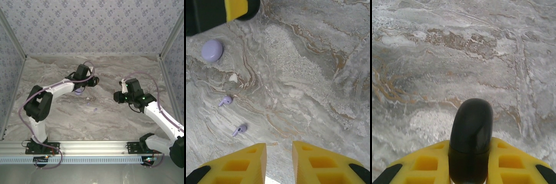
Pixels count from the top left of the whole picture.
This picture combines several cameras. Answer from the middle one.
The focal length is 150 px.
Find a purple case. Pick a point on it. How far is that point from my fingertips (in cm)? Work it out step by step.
Where the fingertips would meet: pixel (279, 148), depth ≈ 9.3 cm
Purple case: pixel (212, 51), depth ≈ 31.1 cm
Ahead = object depth - fingertip depth = 31.1 - 9.3 = 21.8 cm
Right of the fingertips ≈ -13.7 cm
Down from the fingertips ≈ -12.1 cm
Total distance = sqrt(ahead^2 + right^2 + down^2) = sqrt(21.8^2 + (-13.7)^2 + (-12.1)^2) = 28.4 cm
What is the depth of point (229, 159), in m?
0.070
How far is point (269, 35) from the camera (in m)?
0.292
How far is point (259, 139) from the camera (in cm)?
25.4
